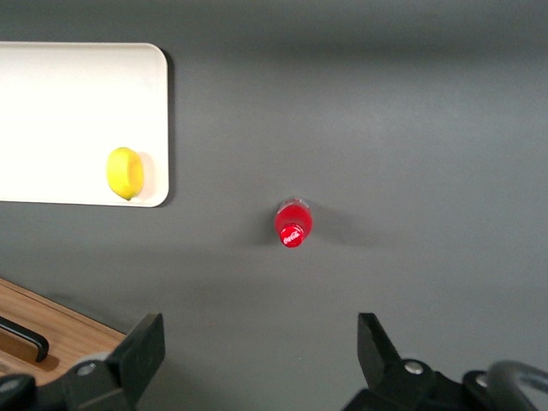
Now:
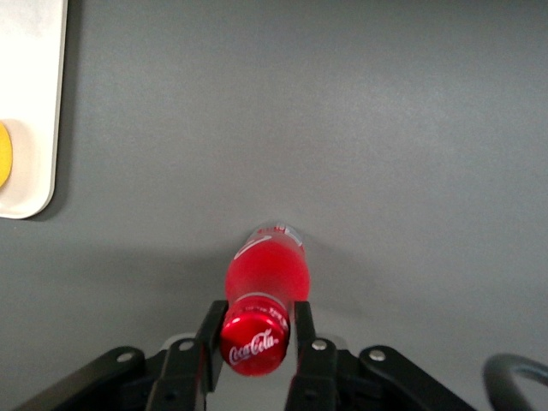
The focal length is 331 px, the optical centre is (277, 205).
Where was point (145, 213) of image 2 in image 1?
[220, 198]
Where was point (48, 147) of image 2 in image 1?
[163, 165]
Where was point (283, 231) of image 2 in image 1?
[298, 201]
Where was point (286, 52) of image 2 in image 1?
[292, 101]
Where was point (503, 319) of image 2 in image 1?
[423, 240]
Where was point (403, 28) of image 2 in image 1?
[357, 82]
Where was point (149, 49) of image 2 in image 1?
[215, 105]
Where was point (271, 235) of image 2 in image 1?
[292, 202]
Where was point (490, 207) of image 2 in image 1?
[412, 178]
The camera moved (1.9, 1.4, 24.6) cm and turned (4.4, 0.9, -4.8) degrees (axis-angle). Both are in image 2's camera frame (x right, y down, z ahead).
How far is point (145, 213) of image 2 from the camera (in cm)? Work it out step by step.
Match in image 1: (220, 198)
Lens distortion: small
Without the rotation = (220, 198) rotated by (-4.4, -0.9, 4.8) degrees = (214, 218)
Parallax in x = 214 - 145 = 69 px
Pixels from centre = 214 - 277 = -63 px
Depth = (focal length * move right - pixels from centre * move ahead) / parallax = (331 * 1.9 - (-63) * 24.6) / 69 = (628.9 - (-1549.8)) / 69 = 2178.7 / 69 = 31.6 cm
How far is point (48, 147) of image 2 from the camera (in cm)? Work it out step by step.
Match in image 1: (163, 165)
Lens distortion: small
Without the rotation = (163, 165) rotated by (-4.4, -0.9, 4.8) degrees = (161, 181)
Parallax in x = 161 - 48 = 113 px
Pixels from centre = 161 - 277 = -116 px
Depth = (focal length * move right - pixels from centre * move ahead) / parallax = (331 * 1.9 - (-116) * 24.6) / 113 = (628.9 - (-2853.6)) / 113 = 3482.5 / 113 = 30.8 cm
